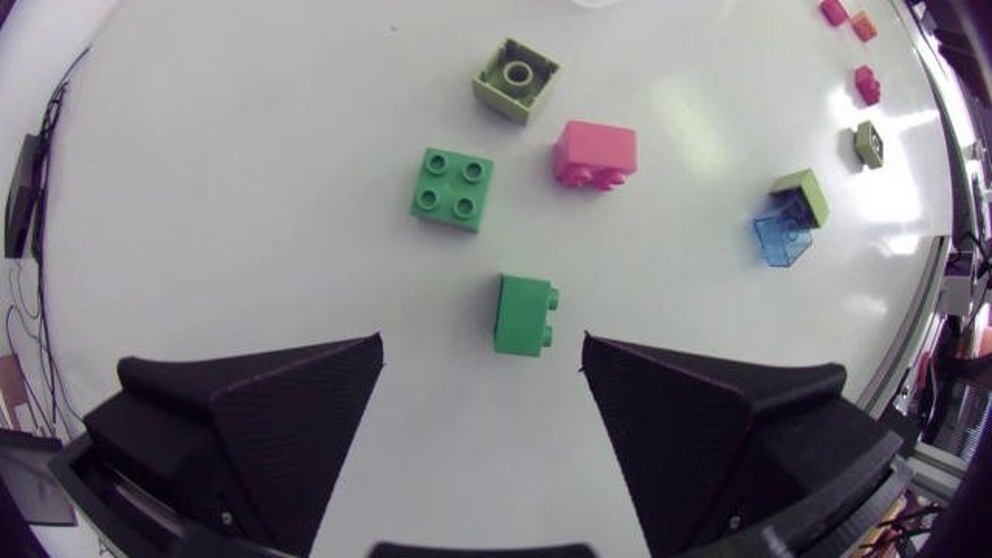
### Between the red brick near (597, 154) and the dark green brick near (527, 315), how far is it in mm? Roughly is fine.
72 millimetres

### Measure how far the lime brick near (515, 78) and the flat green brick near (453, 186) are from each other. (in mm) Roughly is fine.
64 millimetres

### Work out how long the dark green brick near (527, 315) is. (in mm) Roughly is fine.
32 millimetres

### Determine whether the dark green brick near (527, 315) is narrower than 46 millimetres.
yes

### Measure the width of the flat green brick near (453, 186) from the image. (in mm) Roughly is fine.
31 millimetres

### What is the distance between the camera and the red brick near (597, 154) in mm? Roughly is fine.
137 millimetres

